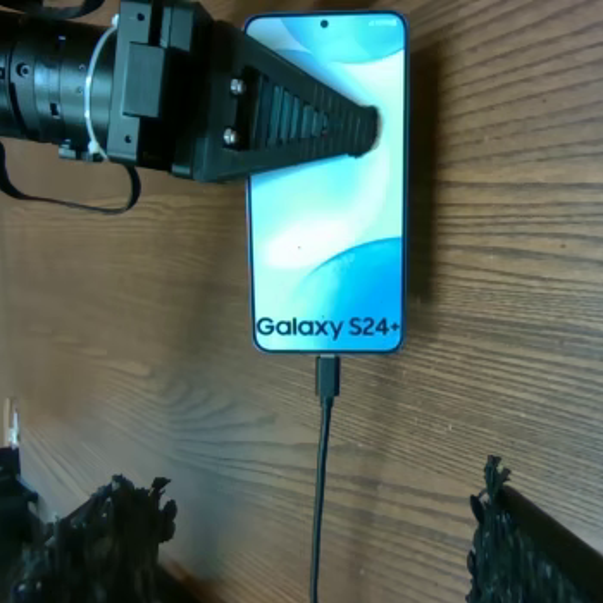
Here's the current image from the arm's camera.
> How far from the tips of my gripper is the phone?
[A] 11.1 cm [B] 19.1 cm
[B]
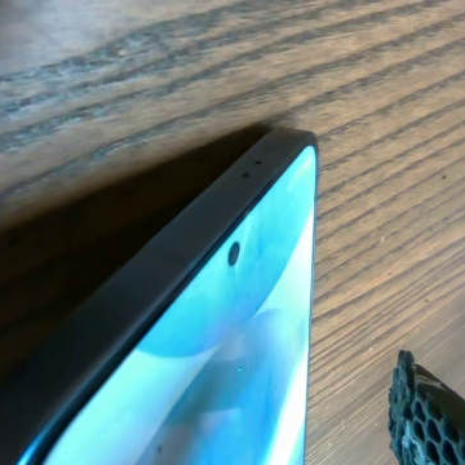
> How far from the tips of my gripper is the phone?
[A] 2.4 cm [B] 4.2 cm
[B]
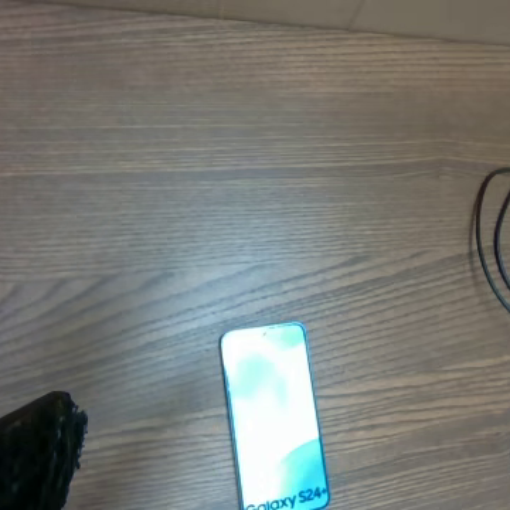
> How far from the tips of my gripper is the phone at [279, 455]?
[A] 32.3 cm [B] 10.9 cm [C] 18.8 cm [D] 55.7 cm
[A]
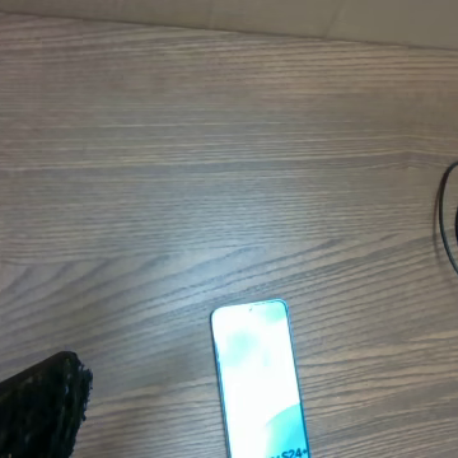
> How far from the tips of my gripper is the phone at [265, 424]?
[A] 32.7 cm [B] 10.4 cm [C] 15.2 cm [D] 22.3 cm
[A]
